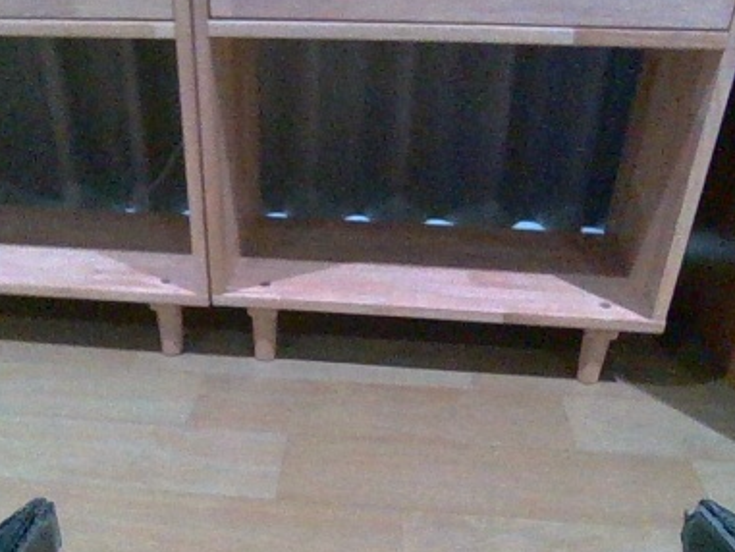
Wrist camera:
Camera distance of pixel (x=465, y=385) in cm? Format: JSON
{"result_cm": 106.5}
depth of pixel (x=83, y=269)
Measure in cm. Format: JSON
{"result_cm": 111.6}
What's the camera's distance to pixel (x=429, y=524) in cm? Format: JSON
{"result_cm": 82.7}
How far off is pixel (x=280, y=412) from whoever took this picture in cm? Format: JSON
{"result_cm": 98.7}
